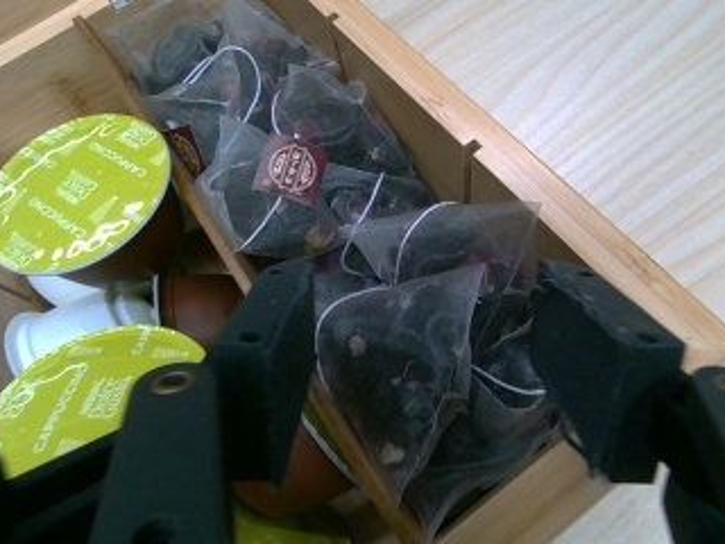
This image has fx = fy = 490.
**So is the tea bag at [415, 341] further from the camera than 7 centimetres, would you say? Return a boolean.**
true

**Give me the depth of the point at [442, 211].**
13.1 centimetres or so.

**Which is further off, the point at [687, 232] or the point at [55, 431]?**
That's the point at [687, 232].

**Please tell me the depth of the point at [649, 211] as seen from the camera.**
18.9 centimetres, roughly.

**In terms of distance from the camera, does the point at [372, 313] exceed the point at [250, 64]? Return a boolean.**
false

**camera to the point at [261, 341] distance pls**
7.2 centimetres.

